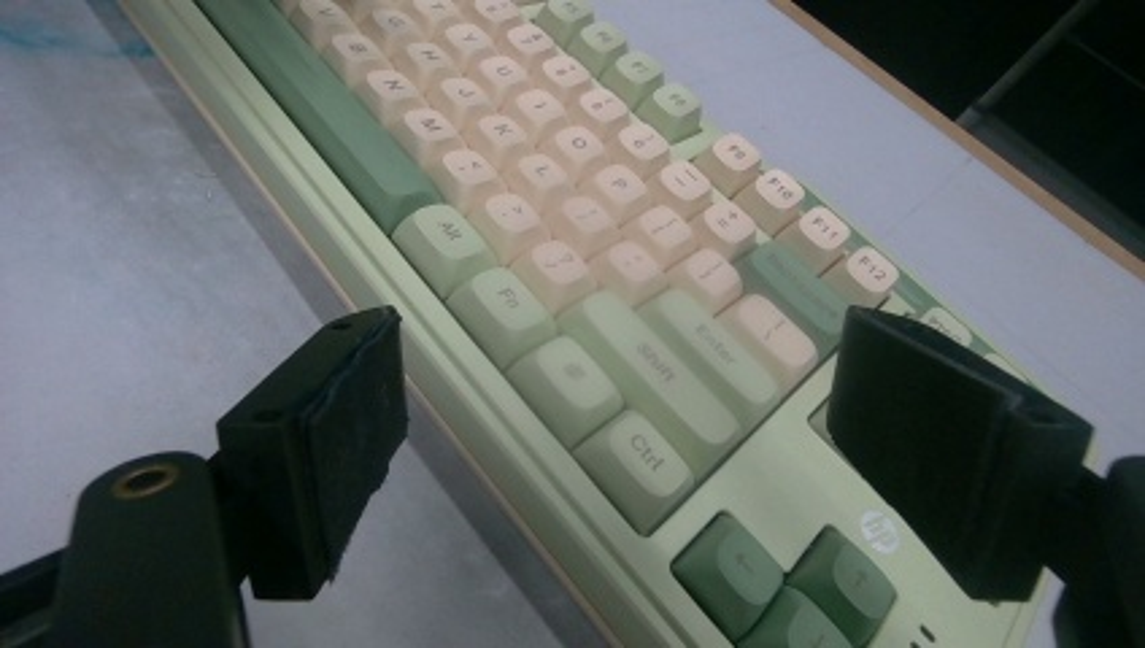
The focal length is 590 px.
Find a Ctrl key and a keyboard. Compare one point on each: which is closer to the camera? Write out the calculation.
Ctrl key: pixel (641, 476), depth ≈ 12.2 cm
Keyboard: pixel (622, 276), depth ≈ 15.3 cm
Comparison: 12.2 < 15.3
Closer: Ctrl key
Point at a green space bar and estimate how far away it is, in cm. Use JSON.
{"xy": [387, 182], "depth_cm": 14.8}
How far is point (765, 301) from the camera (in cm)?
16.2
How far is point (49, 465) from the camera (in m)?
0.113
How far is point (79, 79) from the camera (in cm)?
17.2
